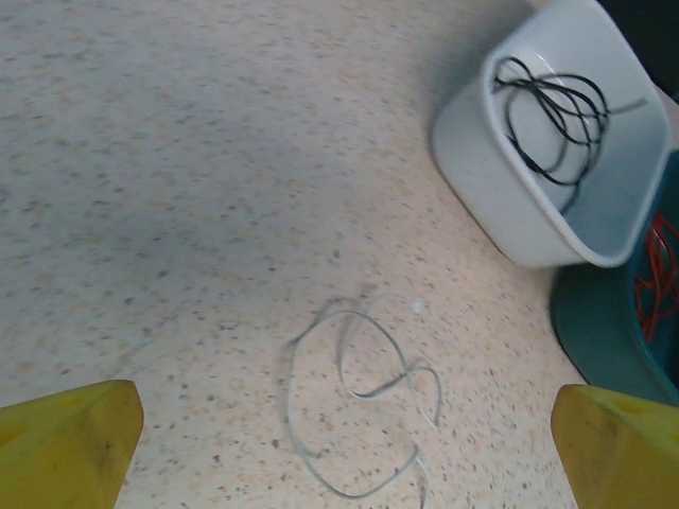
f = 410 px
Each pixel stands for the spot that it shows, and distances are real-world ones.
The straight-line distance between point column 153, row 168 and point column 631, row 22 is 58.4cm.
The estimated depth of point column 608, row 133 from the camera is 39.6cm.
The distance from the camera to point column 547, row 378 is 30.2cm.
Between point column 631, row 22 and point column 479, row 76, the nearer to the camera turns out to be point column 479, row 76.
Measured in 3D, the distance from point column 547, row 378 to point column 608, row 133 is 25.3cm.
